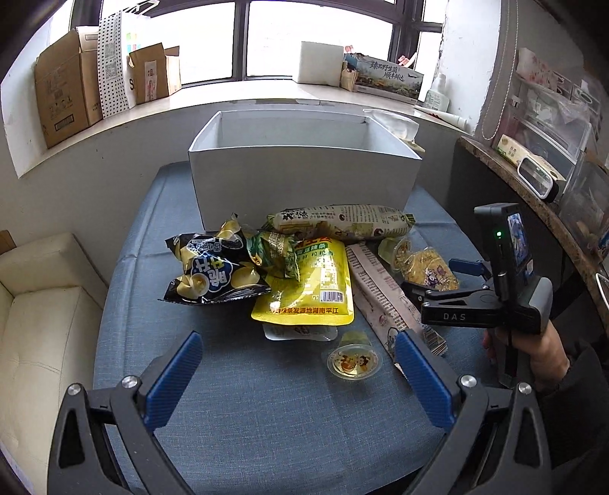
**Question:** Estimate the camera's range to point 354,399. Report lengths in m.
**Answer:** About 0.180 meters.

**Question:** Give the range difference of point 129,224 relative to point 335,339. Report lengths in m.
**Answer:** About 0.304 meters.

**Question:** which one is more distant point 255,106 or point 238,159
**Answer:** Point 255,106.

**Question:** Report the depth value at point 368,89. Report lengths in m.
**Answer:** About 0.644 meters.

**Question:** For the log: distance between point 149,158 and point 335,339? Report lengths in m.
**Answer:** About 0.534 meters.

**Question:** Let me know the depth of point 149,158. Report lengths in m.
**Answer:** About 0.415 meters.

